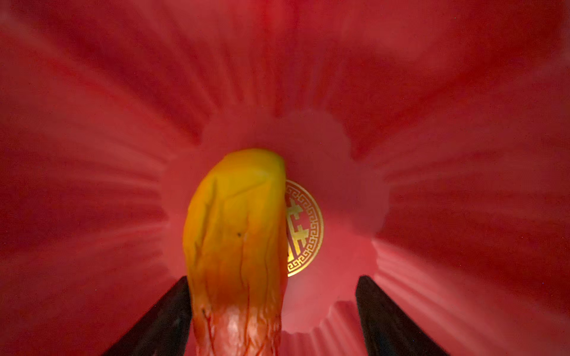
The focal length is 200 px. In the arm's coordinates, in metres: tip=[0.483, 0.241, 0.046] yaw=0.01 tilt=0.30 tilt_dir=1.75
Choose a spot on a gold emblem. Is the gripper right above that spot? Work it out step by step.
Gold emblem: pixel (305, 226)
Where the gripper would land: (275, 286)
Gap right in the picture ≈ 0.016 m
Gap up in the picture ≈ 0.016 m
Picture right, in the arm's axes = (cos(yaw), sin(yaw)) = (cos(0.01), sin(0.01)) = (1.000, 0.010)
Picture up, in the arm's axes = (-sin(yaw), cos(yaw)) = (-0.010, 1.000)
Move = gap right * picture right + gap up * picture up = 0.016 * (1.000, 0.010) + 0.016 * (-0.010, 1.000) = (0.016, 0.016) m
Target = tip + move = (0.483, 0.241) + (0.016, 0.016) = (0.499, 0.257) m
Distance to move = sqrt(0.016^2 + 0.016^2) = 0.023 m
Lined up (within 0.02 m)? 0.023 >= 0.02, so no
